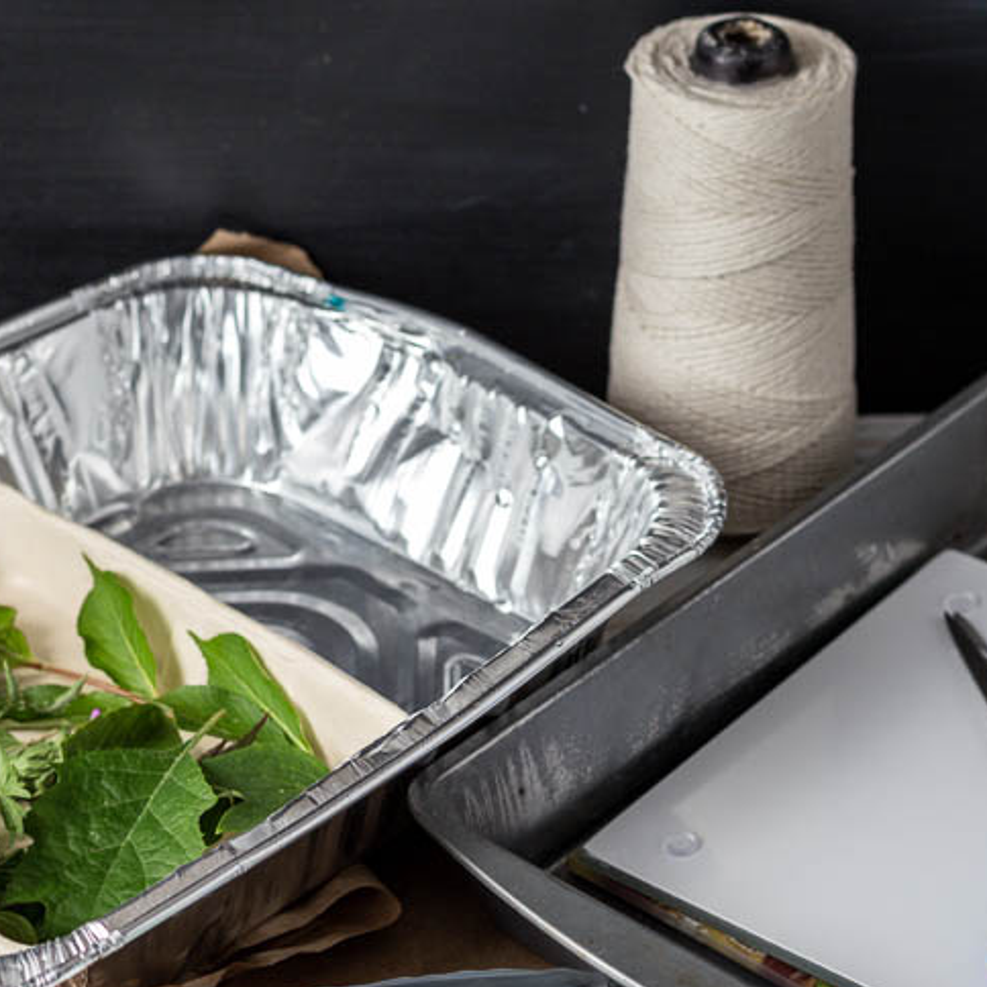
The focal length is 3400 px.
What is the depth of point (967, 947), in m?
1.005
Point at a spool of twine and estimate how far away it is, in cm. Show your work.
Position in the image: (739, 255)
Opposite edges: (733, 21), (749, 529)
Size in the image = √((749 - 733)² + (529 - 21)²) = 508 px
Real size ≈ 16.8 cm
Depth = focal length × real size / size in the image = 3400 × 16.8 / 508 = 112.4 cm
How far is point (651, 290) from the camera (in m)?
1.135
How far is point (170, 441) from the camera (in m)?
1.228
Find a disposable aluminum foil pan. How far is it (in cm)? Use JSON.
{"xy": [180, 474], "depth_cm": 123.2}
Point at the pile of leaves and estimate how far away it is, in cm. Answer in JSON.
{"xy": [23, 747], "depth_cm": 105.4}
